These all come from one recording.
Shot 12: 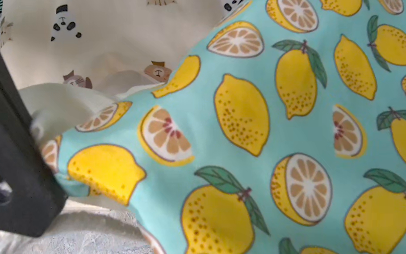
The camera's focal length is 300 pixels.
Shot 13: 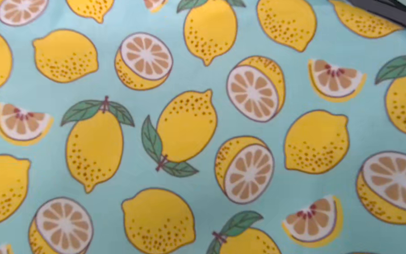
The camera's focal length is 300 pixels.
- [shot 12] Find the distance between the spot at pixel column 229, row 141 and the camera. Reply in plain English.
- The depth is 9.4 cm.
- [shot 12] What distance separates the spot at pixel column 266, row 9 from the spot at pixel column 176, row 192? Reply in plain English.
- approx 7.9 cm
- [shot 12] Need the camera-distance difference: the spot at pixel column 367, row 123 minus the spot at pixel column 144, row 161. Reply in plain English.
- 4.5 cm farther.
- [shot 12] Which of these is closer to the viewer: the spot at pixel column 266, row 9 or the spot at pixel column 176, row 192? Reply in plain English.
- Looks like the spot at pixel column 176, row 192.
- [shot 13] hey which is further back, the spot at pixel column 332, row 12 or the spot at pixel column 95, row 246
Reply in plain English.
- I think the spot at pixel column 332, row 12.
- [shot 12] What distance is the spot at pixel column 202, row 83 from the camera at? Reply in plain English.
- Close to 9.9 cm.
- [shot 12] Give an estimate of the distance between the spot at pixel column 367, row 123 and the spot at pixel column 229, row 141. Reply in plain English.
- Around 6.3 cm.
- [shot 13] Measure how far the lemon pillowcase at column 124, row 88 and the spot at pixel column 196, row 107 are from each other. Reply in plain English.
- Roughly 2.7 cm.
